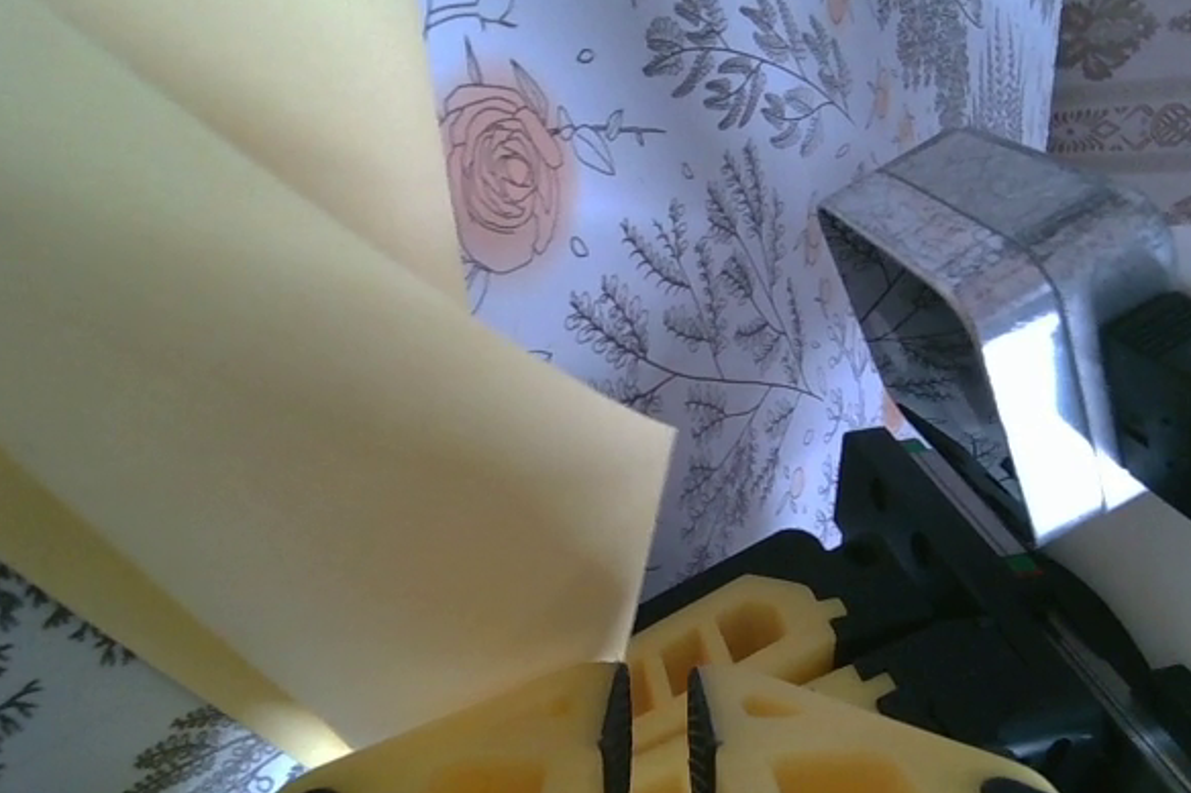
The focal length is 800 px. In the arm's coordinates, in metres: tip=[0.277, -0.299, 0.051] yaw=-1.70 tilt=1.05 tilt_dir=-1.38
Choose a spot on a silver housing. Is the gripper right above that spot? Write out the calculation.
Silver housing: pixel (986, 306)
Where the gripper would land: (437, 629)
Error right in the image ≈ 0.013 m
Error up in the image ≈ 0.045 m
Image right, in the arm's axes = (cos(yaw), sin(yaw)) = (cos(-1.70), sin(-1.70)) = (-0.129, -0.992)
Image up, in the arm's axes = (-sin(yaw), cos(yaw)) = (0.992, -0.129)
Move = error right × image right + error up × image up = 0.013 × (-0.129, -0.992) + 0.045 × (0.992, -0.129) = (0.043, -0.019) m
New position = tip + move = (0.277, -0.299) + (0.043, -0.019) = (0.320, -0.318) m
Distance to move = √(0.043² + (-0.019)²) = 0.047 m
Lined up (within 0.02 m)? 0.047 ≥ 0.02, so no
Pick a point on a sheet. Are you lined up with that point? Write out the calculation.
Sheet: pixel (292, 367)
Where the gripper would land: (437, 629)
Error right in the image ≈ -0.030 m
Error up in the image ≈ 0.042 m
Image right, in the arm's axes = (cos(yaw), sin(yaw)) = (cos(-1.70), sin(-1.70)) = (-0.129, -0.992)
Image up, in the arm's axes = (-sin(yaw), cos(yaw)) = (0.992, -0.129)
Move = error right × image right + error up × image up = -0.030 × (-0.129, -0.992) + 0.042 × (0.992, -0.129) = (0.046, 0.024) m
New position = tip + move = (0.277, -0.299) + (0.046, 0.024) = (0.323, -0.275) m
Distance to move = √(0.046² + 0.024²) = 0.052 m
Lined up (within 0.02 m)? 0.052 ≥ 0.02, so no
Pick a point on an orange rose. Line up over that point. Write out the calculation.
Orange rose: pixel (506, 164)
Where the gripper would land: (437, 629)
Error right in the image ≈ 0.017 m
Error up in the image ≈ 0.065 m
Image right, in the arm's axes = (cos(yaw), sin(yaw)) = (cos(-1.70), sin(-1.70)) = (-0.129, -0.992)
Image up, in the arm's axes = (-sin(yaw), cos(yaw)) = (0.992, -0.129)
Move = error right × image right + error up × image up = 0.017 × (-0.129, -0.992) + 0.065 × (0.992, -0.129) = (0.062, -0.025) m
New position = tip + move = (0.277, -0.299) + (0.062, -0.025) = (0.339, -0.324) m
Distance to move = √(0.062² + (-0.025)²) = 0.067 m
Lined up before the move (within 0.02 m)? 0.067 ≥ 0.02, so no
